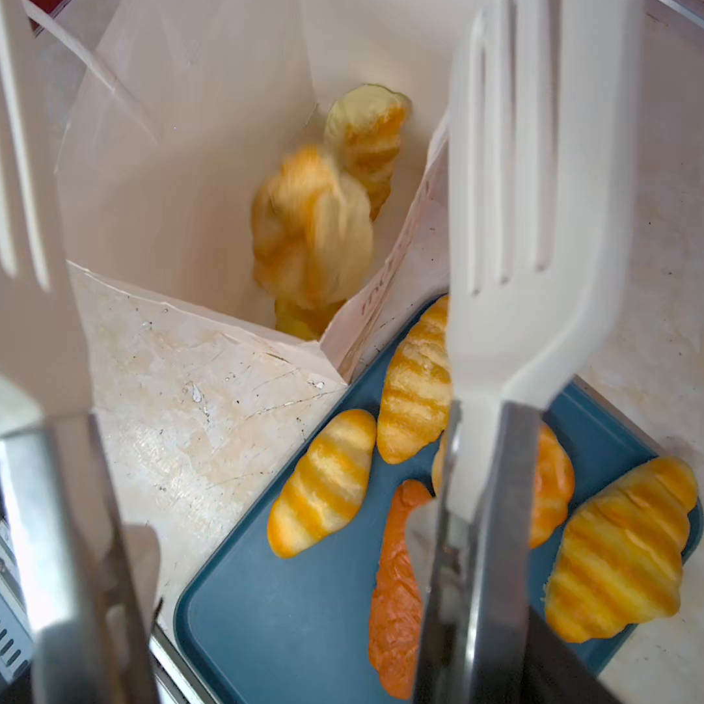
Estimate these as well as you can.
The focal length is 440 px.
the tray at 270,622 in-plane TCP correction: left: 0.7 inches, down: 11.8 inches
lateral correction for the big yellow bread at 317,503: right
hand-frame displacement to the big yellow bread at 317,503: right: 0.9 inches, down: 7.6 inches, forward: 7.4 inches
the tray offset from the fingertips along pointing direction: 6.4 inches
